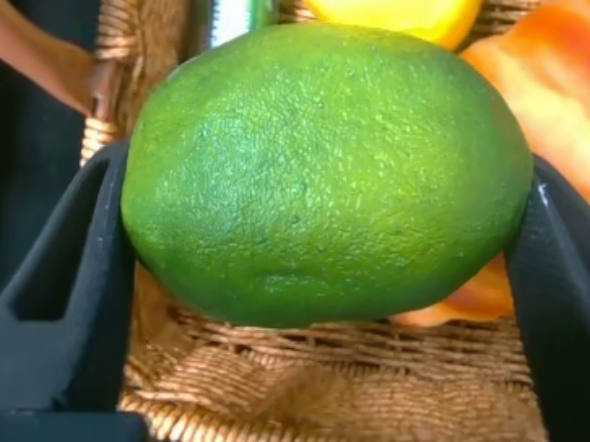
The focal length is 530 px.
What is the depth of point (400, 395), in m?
0.179
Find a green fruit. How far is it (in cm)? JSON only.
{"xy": [330, 171], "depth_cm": 8.6}
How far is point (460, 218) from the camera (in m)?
0.091
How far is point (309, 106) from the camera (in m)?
0.089
